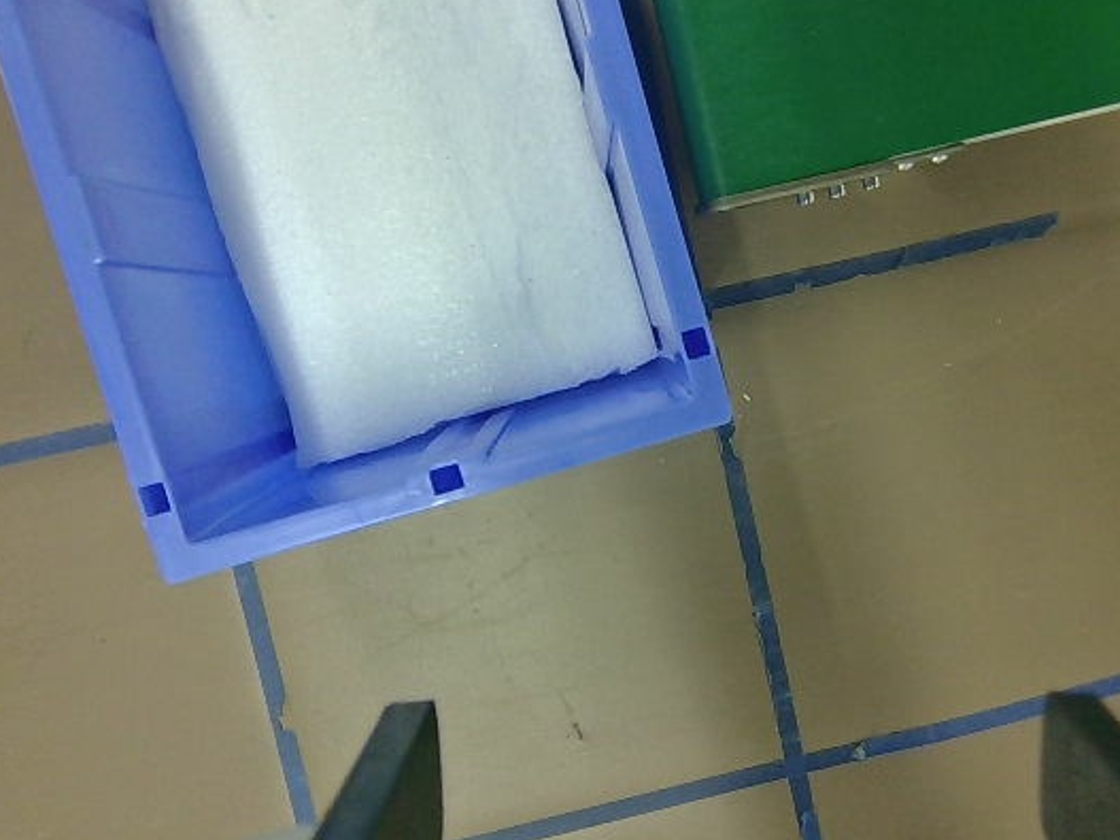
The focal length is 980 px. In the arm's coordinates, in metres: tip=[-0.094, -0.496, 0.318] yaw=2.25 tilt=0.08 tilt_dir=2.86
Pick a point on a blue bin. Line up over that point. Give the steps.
Blue bin: at (190, 385)
Spot straight below the gripper: (638, 447)
Offset right in the picture ≈ -0.169 m
Offset up in the picture ≈ 0.040 m
Picture right, in the arm's axes = (cos(yaw), sin(yaw)) = (cos(2.25), sin(2.25)) = (-0.628, 0.778)
Picture up, in the arm's axes = (-sin(yaw), cos(yaw)) = (-0.778, -0.628)
Move = offset right × picture right + offset up × picture up = -0.169 × (-0.628, 0.778) + 0.040 × (-0.778, -0.628) = (0.075, -0.157) m
Target = tip + move = (-0.094, -0.496) + (0.075, -0.157) = (-0.019, -0.653) m
Distance to move = √(0.075² + (-0.157)²) = 0.174 m
Lined up to begin with (within 0.02 m)? 0.174 ≥ 0.02, so no
